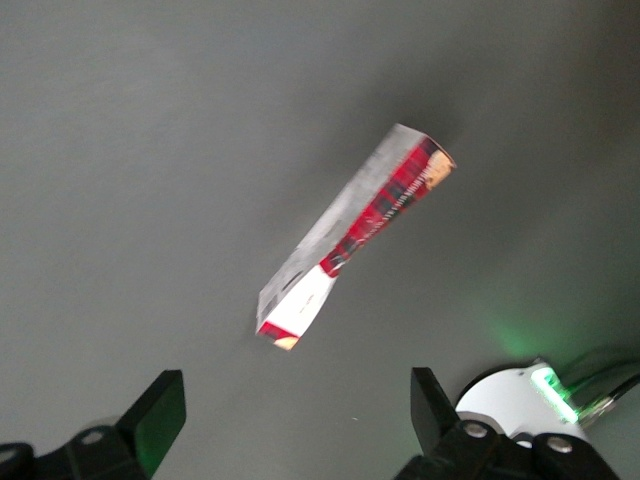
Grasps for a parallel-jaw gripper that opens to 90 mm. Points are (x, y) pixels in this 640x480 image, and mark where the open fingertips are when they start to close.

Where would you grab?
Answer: [[323, 203], [370, 248]]

